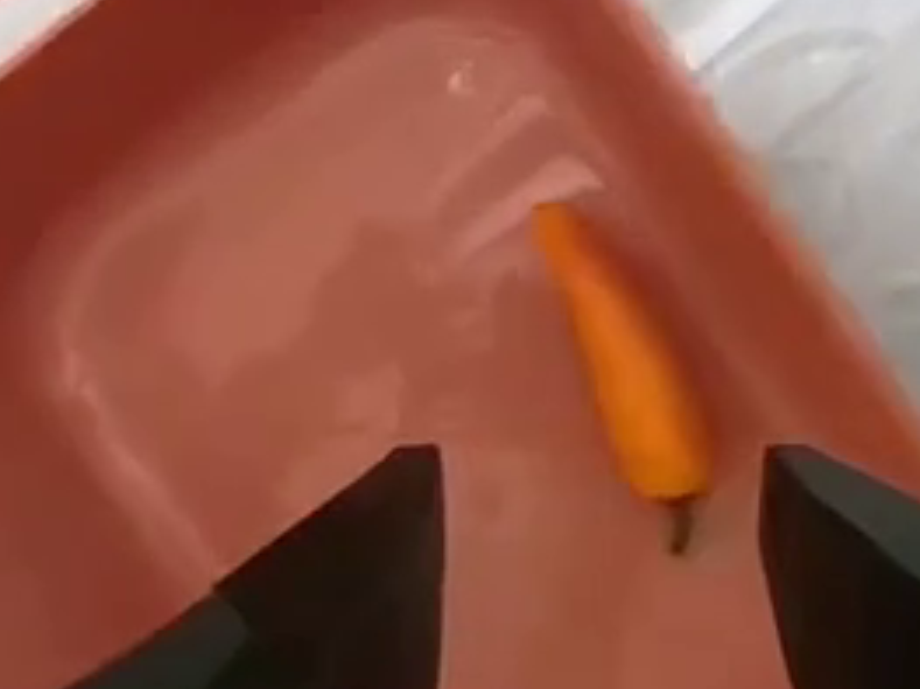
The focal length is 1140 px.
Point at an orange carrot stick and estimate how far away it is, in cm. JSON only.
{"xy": [648, 407], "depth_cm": 19.0}
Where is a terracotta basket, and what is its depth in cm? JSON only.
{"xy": [36, 330], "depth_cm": 21.5}
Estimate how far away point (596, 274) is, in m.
0.196
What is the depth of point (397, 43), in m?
0.206
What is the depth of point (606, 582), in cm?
20.9
